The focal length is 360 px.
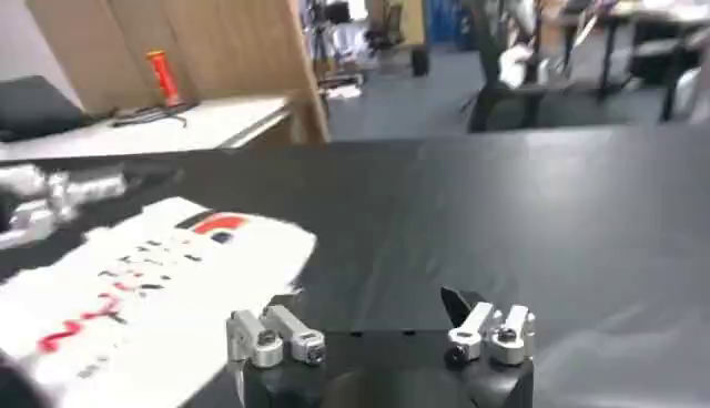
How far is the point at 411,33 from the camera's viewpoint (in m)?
7.414

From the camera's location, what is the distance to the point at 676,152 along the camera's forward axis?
440 millimetres

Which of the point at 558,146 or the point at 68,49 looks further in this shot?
the point at 68,49

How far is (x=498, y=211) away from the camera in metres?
0.402

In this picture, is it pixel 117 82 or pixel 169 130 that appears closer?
pixel 169 130

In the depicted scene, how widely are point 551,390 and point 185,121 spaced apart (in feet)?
4.026

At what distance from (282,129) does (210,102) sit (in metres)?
0.395

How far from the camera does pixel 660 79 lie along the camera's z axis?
3.188m

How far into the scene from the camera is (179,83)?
1633 millimetres

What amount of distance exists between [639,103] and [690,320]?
11.581 feet

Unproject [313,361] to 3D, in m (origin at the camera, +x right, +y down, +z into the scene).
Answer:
(-0.015, 0.054, 0.127)

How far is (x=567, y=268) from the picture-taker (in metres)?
0.308

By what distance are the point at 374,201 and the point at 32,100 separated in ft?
4.941

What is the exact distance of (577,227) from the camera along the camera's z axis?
0.352m

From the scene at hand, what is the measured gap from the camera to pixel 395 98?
440.2cm

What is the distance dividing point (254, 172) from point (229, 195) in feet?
0.274

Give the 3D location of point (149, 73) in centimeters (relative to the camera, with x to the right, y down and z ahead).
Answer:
(-107.0, -69.5, 184.4)

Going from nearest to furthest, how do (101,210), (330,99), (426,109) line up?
(101,210) → (426,109) → (330,99)

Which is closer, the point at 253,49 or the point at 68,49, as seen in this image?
the point at 253,49

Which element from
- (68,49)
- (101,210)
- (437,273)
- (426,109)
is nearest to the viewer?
(437,273)

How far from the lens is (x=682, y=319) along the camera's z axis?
0.247 m

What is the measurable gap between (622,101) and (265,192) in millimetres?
3574

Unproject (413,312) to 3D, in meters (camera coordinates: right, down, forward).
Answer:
(0.046, 0.085, 0.299)
